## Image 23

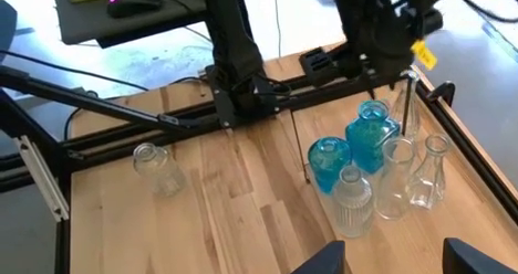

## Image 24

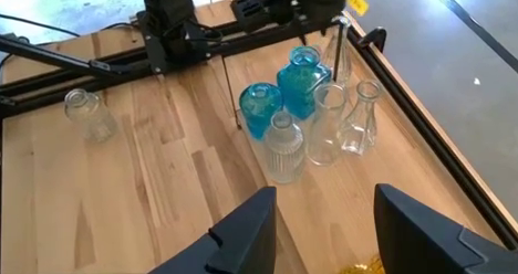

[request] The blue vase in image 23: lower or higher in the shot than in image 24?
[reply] Lower.
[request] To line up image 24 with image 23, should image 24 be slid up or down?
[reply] Down.
